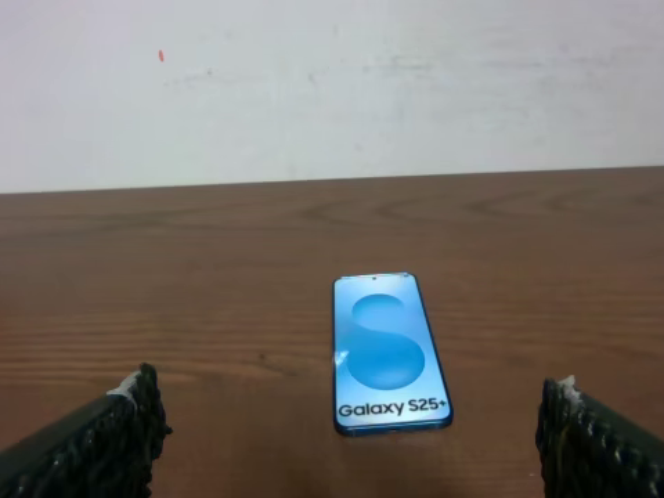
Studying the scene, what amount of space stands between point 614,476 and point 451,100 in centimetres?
55.1

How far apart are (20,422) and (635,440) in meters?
0.35

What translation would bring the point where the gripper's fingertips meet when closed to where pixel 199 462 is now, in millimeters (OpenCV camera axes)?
(-81, 92, 171)

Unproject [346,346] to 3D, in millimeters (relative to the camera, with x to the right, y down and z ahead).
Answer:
(11, 71, 327)

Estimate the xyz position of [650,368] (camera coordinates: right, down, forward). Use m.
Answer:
(0.224, 0.084, 0.301)

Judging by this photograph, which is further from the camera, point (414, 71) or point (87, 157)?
point (87, 157)

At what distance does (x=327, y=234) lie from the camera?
48.8cm

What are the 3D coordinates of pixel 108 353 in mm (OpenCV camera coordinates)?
(-170, 80, 349)

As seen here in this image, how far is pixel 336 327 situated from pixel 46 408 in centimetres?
20.4

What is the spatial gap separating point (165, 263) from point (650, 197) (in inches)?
22.17

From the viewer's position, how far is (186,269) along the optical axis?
1.457 feet

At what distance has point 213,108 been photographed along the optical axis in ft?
1.86

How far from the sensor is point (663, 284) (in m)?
0.38

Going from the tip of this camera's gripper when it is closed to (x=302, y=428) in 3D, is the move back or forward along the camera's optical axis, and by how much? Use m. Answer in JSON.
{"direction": "forward", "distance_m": 0.186}

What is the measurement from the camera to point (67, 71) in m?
0.55

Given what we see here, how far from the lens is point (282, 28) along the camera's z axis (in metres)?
0.52

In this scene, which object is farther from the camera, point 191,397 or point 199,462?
point 191,397

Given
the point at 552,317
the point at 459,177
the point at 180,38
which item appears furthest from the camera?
the point at 459,177

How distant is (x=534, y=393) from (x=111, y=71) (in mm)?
565

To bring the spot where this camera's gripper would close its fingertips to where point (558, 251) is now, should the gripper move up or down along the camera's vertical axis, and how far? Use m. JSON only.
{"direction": "up", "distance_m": 0.032}

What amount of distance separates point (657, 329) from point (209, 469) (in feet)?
1.10

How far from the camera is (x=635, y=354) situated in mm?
312

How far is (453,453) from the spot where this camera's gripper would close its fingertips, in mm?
197

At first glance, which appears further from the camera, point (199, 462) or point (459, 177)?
point (459, 177)

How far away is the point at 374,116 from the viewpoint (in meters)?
0.57

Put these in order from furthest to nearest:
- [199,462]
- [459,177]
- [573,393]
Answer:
[459,177]
[199,462]
[573,393]

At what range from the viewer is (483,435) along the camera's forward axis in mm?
267
